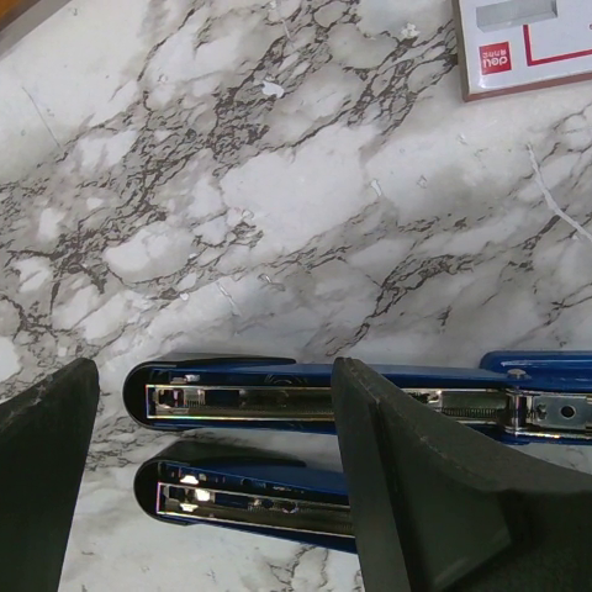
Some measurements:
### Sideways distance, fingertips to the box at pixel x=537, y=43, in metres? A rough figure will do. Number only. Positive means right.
+0.11

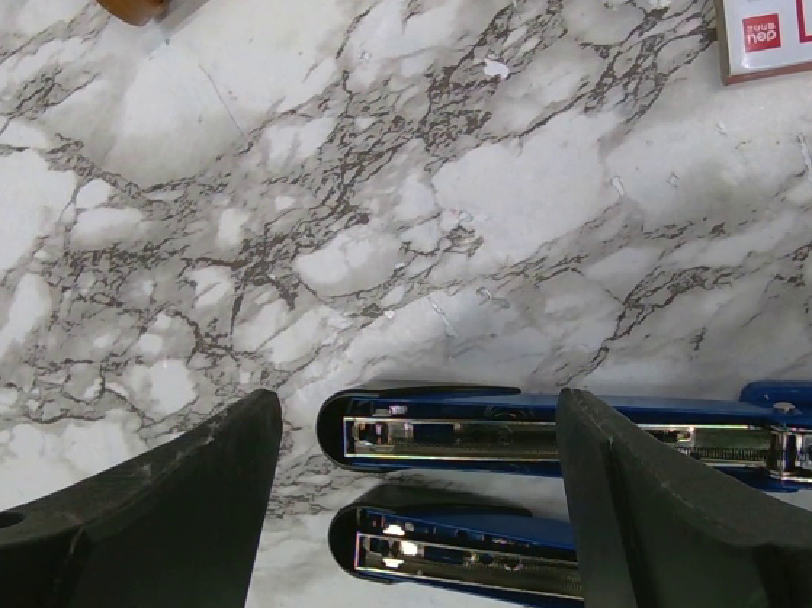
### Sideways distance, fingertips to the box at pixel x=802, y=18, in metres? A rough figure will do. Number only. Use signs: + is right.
+0.11

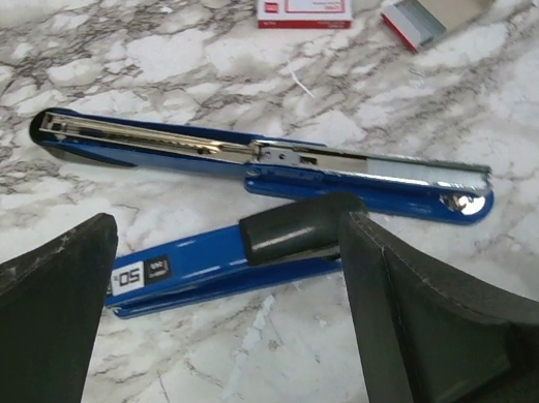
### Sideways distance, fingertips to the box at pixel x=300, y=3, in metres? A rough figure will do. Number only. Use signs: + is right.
+0.04

